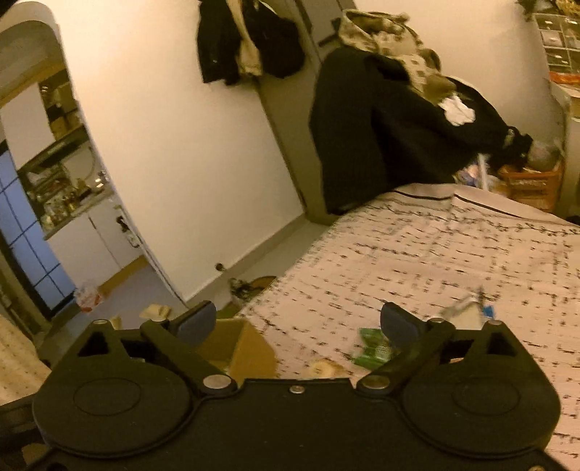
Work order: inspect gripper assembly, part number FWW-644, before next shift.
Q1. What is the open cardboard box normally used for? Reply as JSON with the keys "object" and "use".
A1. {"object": "cardboard box", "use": "storing or carrying things"}

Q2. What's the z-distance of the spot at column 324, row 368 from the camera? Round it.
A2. 29 centimetres

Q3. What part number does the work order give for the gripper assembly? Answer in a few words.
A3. FWW-644

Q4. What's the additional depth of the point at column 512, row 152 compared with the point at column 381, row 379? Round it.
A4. 39 centimetres

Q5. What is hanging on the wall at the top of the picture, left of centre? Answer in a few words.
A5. Dark jackets or clothes

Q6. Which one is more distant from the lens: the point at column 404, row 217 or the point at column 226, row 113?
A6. The point at column 226, row 113

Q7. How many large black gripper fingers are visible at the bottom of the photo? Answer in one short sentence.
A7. There are two large black gripper fingers.

